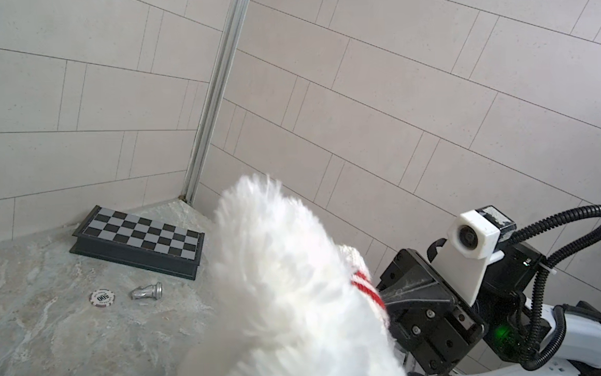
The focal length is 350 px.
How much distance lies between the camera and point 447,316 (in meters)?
0.340

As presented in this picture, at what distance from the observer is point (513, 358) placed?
40.6 centimetres

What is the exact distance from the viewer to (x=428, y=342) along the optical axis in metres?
0.345

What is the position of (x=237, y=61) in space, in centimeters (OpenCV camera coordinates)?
(-17.8, -32.6, 94.5)

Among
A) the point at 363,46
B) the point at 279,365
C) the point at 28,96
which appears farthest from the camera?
the point at 363,46

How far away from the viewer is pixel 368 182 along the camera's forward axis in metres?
0.847

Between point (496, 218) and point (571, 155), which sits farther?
point (571, 155)

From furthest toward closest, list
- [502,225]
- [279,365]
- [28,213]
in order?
[28,213], [502,225], [279,365]

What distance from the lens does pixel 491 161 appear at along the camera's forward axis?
0.736m

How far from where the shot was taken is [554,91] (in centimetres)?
67.7

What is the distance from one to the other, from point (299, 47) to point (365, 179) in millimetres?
351

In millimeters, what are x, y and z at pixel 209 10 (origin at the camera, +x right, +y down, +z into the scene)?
(-227, -407, 834)

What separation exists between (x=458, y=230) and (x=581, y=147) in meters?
0.521

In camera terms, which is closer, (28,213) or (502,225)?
(502,225)

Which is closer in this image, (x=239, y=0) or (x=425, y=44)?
(x=425, y=44)

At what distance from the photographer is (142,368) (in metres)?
0.523

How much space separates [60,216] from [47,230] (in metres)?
0.036

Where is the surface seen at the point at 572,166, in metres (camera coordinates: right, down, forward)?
(0.518, -0.040, 0.683)

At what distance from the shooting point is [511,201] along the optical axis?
2.408 ft

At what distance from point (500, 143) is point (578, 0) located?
26.5 centimetres

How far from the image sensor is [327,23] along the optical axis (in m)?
0.831

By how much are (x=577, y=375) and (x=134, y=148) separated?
91.7cm

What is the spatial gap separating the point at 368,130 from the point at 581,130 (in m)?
0.399
